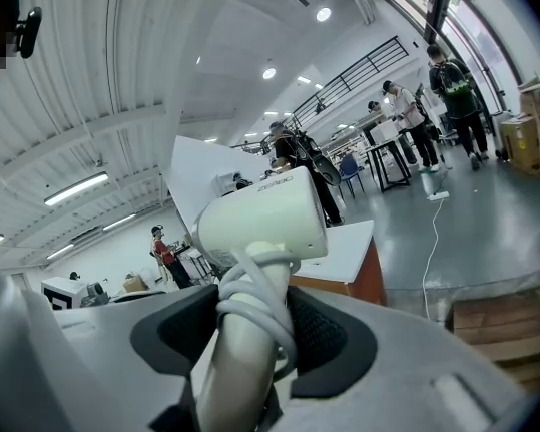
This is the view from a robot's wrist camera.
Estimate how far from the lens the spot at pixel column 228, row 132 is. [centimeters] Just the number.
811

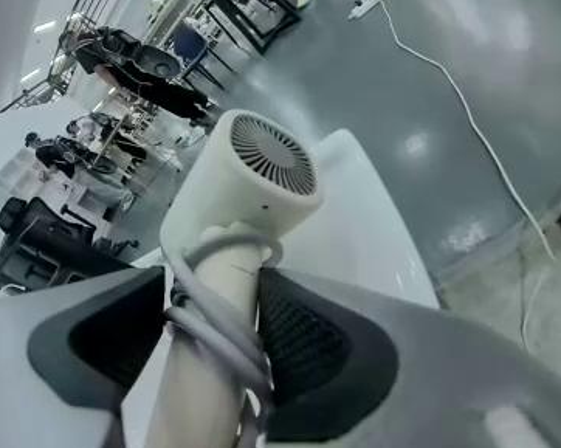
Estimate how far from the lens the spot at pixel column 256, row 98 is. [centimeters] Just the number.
142

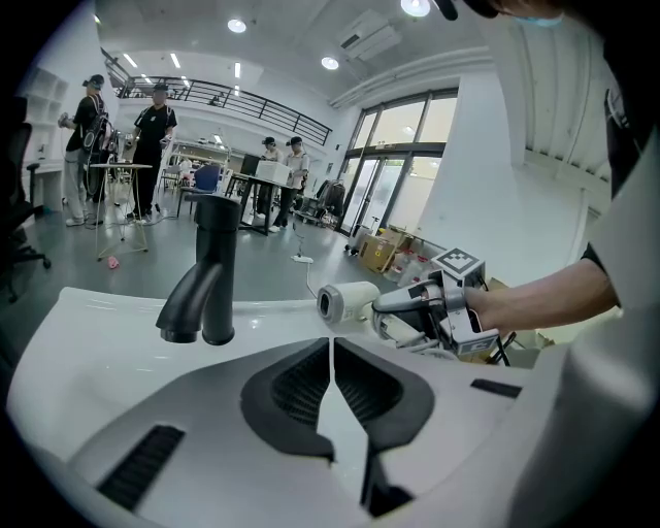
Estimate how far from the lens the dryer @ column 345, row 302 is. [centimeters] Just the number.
26

